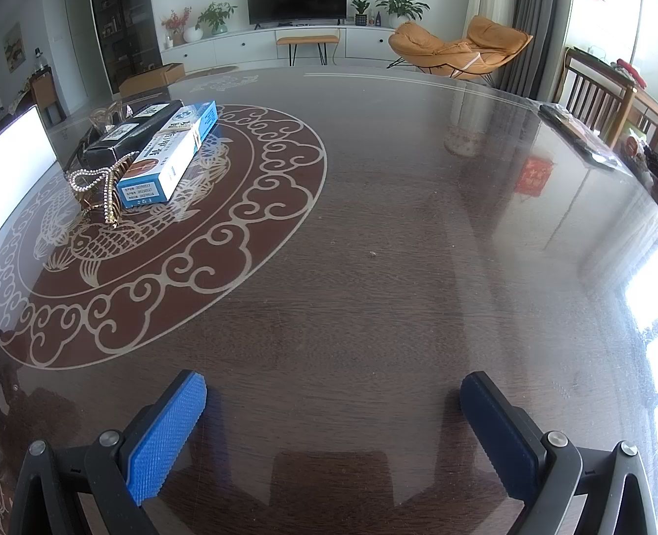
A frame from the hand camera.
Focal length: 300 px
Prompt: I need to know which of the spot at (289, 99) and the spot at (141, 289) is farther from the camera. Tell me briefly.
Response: The spot at (289, 99) is further away.

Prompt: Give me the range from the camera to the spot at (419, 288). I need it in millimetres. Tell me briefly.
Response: Maybe 149 millimeters.

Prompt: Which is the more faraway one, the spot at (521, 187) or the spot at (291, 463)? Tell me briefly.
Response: It would be the spot at (521, 187).

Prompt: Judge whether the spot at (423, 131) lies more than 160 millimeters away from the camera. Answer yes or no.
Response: yes

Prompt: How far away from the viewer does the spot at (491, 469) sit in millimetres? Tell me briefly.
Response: The camera is 90 millimeters from the spot at (491, 469).

